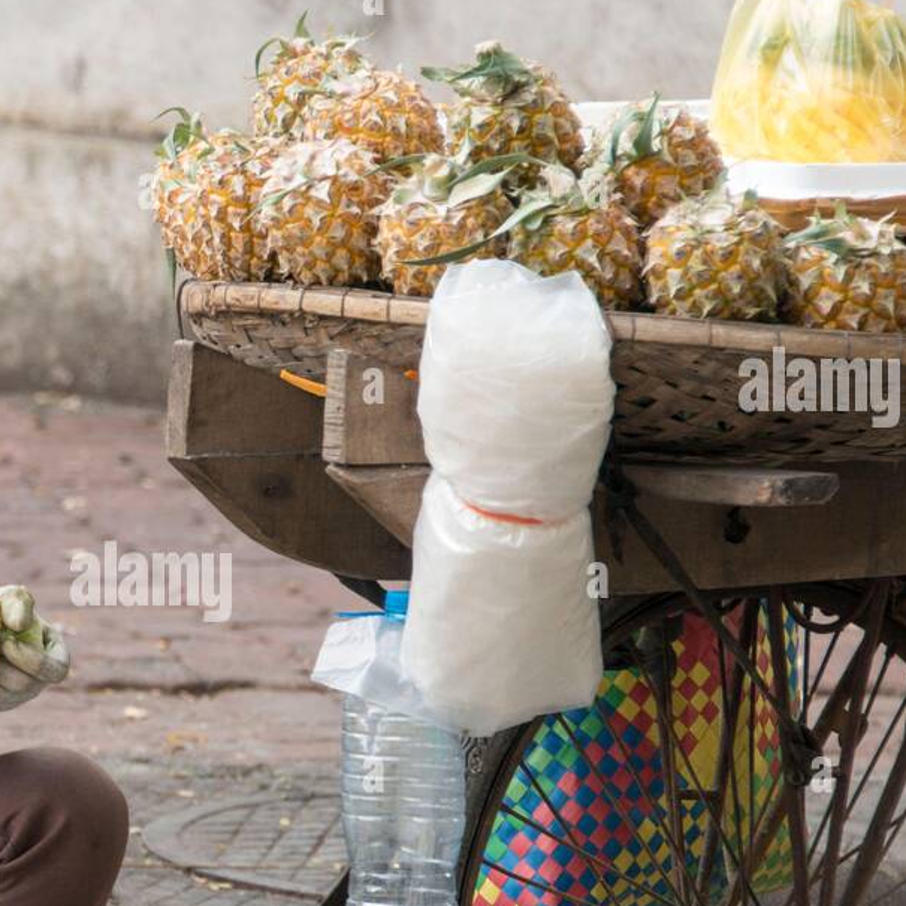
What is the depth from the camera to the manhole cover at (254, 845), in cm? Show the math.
Edge pixels: (142, 845), (342, 845)
Actual size across the line of sight ≈ 37.9 cm
Size in pixels = 342 - 142 = 200 px
Focal length ≈ 2250 px
Distance = focal length · actual size / size in pixels = 2250 · 37.9 / 200 = 426.4 cm
